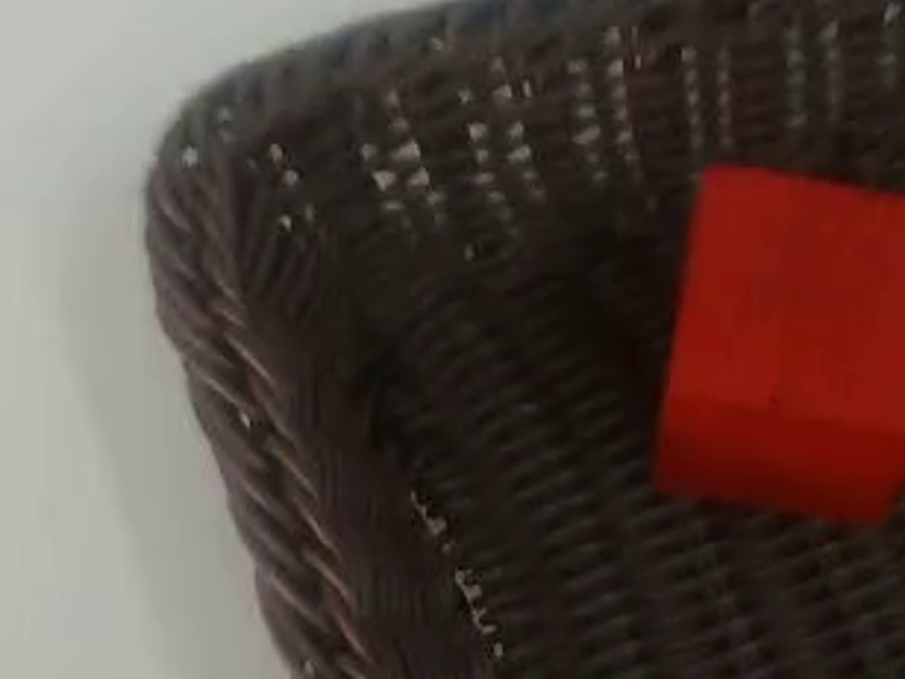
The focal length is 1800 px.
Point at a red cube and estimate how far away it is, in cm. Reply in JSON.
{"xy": [809, 330], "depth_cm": 33.3}
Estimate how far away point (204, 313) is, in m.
0.32
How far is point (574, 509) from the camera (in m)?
0.37
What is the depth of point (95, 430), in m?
0.39
